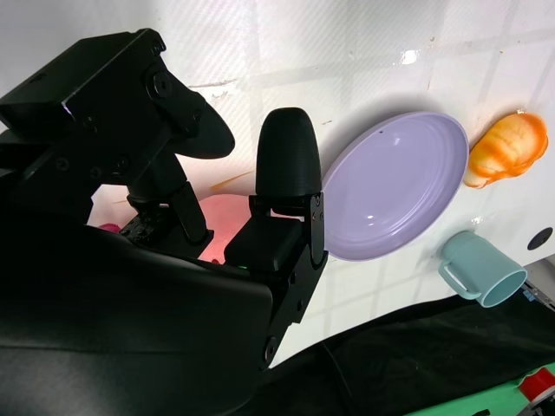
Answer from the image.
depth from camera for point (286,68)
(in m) Its depth is about 0.28 meters.
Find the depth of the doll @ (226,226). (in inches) Somewhere near 12 inches.
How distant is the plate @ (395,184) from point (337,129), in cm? Around 12 centimeters.
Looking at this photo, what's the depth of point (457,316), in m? It's about 0.90 meters away.
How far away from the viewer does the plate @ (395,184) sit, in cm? It's 40 centimeters away.
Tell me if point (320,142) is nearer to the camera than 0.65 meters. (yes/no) Yes
